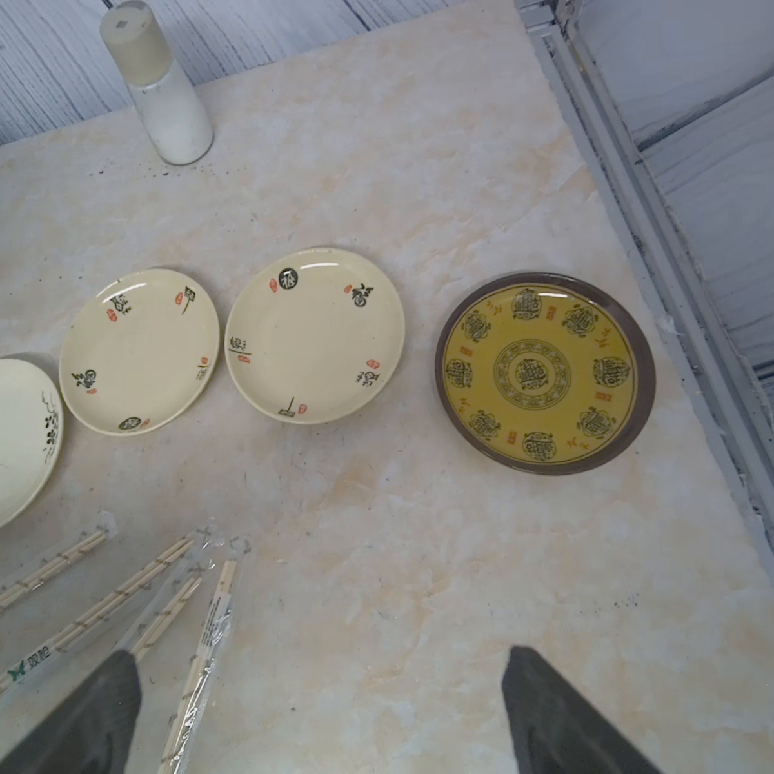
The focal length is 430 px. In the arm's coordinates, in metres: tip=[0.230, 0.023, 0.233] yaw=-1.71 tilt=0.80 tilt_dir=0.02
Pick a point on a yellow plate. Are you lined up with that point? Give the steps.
Yellow plate: at (544, 371)
Going straight down, the gripper lands at: (380, 598)
Offset right in the picture ≈ 0.127 m
Offset up in the picture ≈ 0.148 m
Picture right, in the arm's axes = (cos(yaw), sin(yaw)) = (cos(-1.71), sin(-1.71)) = (-0.139, -0.990)
Picture up, in the arm's axes = (-sin(yaw), cos(yaw)) = (0.990, -0.139)
Move = offset right × picture right + offset up × picture up = 0.127 × (-0.139, -0.990) + 0.148 × (0.990, -0.139) = (0.129, -0.146) m
New position = tip + move = (0.230, 0.023) + (0.129, -0.146) = (0.359, -0.123) m
Length of the move = √(0.129² + (-0.146)²) = 0.195 m
Lined up (within 0.02 m)? 0.195 ≥ 0.02, so no
